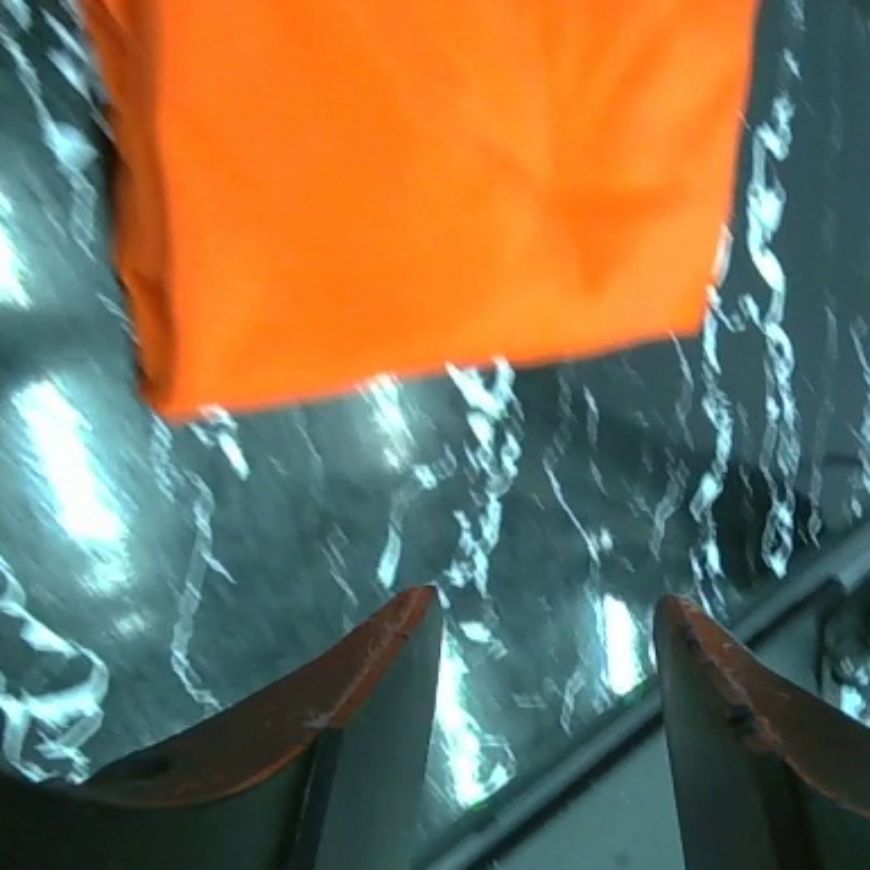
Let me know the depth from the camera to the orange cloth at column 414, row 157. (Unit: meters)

0.227 metres

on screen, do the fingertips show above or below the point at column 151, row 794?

above

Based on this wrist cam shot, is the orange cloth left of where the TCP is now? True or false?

true

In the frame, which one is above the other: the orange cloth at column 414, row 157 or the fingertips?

the orange cloth at column 414, row 157

